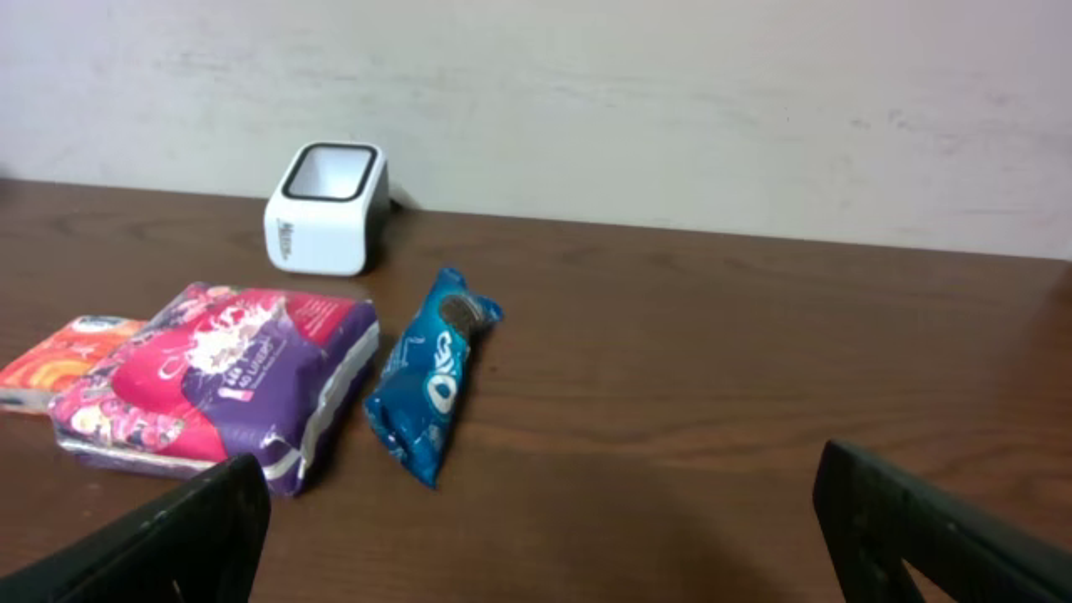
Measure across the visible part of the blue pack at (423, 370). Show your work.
Physical size: about 5.1 cm
Edge pixels: (389, 357), (461, 385)
Apparent size = sqrt((461 - 389)^2 + (385 - 357)^2) = 77 px
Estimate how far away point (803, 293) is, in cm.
49.2
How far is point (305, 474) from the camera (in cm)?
27.7
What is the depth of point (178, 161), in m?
0.61
